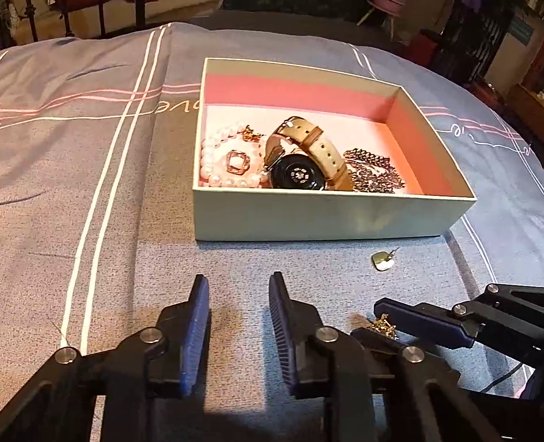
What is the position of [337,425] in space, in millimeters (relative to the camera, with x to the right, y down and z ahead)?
(16, 44, 50)

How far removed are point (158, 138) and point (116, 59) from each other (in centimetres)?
18.5

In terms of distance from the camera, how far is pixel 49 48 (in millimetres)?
294

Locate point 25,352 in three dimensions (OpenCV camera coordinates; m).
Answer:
(-0.133, 0.077, 0.103)

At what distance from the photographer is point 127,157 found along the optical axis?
0.21m

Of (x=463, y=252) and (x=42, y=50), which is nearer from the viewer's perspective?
(x=463, y=252)

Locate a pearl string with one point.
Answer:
(212, 154)

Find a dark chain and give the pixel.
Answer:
(374, 173)

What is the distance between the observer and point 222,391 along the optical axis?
122mm

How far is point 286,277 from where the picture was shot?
167mm

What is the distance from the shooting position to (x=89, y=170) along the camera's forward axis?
0.19 meters

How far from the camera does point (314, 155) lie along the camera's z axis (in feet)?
0.51

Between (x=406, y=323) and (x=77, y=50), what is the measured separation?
0.50 m

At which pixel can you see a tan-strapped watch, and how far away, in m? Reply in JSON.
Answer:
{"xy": [297, 173], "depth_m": 0.170}

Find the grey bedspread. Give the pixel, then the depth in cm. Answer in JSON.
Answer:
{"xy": [29, 182], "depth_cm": 16.9}

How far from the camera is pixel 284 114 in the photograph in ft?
0.86

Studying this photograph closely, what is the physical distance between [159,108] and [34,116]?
5.84 inches

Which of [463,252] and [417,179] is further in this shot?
[417,179]

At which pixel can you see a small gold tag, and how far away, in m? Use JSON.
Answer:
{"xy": [382, 261], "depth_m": 0.187}

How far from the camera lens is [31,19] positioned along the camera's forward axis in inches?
17.90

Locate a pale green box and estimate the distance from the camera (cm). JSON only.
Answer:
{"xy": [334, 220], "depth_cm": 16.9}

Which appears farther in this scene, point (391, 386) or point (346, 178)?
point (346, 178)

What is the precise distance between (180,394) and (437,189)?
9.47 inches
